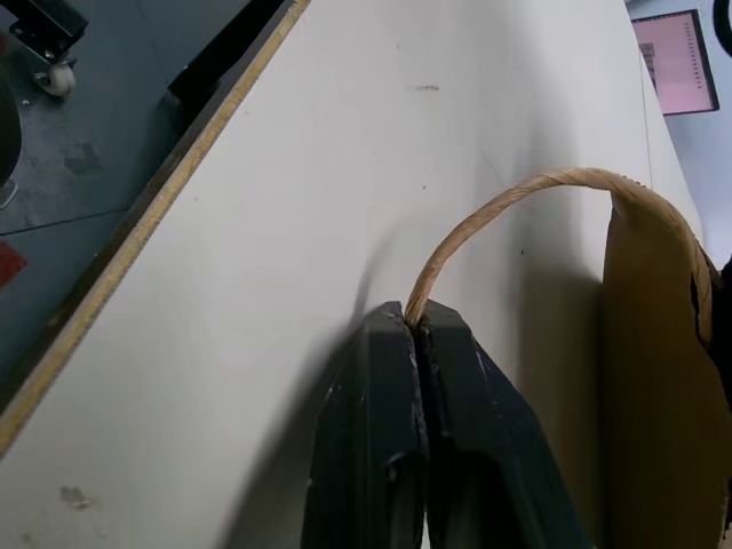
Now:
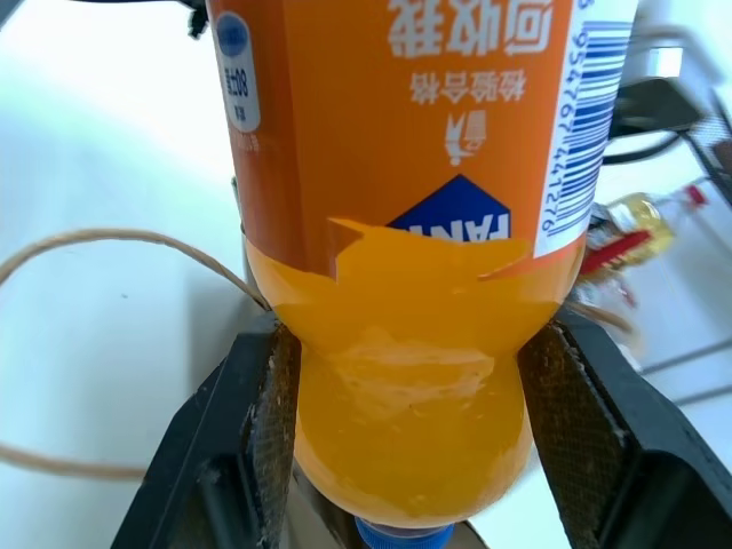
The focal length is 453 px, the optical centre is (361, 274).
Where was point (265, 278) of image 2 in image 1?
moved
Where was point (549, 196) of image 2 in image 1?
out of view
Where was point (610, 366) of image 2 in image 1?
on the gripper
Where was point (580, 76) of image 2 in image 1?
out of view
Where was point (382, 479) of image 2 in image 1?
out of view
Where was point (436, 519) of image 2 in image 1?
out of view
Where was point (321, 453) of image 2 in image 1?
out of view
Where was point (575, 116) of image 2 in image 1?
out of view
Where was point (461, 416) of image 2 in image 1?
out of view
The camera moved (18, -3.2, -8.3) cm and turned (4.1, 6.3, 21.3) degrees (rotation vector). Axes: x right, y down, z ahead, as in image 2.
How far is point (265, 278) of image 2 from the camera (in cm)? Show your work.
Match in image 1: it moved, so can't triangulate
Depth ≈ 7.0 cm
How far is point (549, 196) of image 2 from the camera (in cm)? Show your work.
Match in image 1: out of view, so can't triangulate
Depth ≈ 5.8 cm
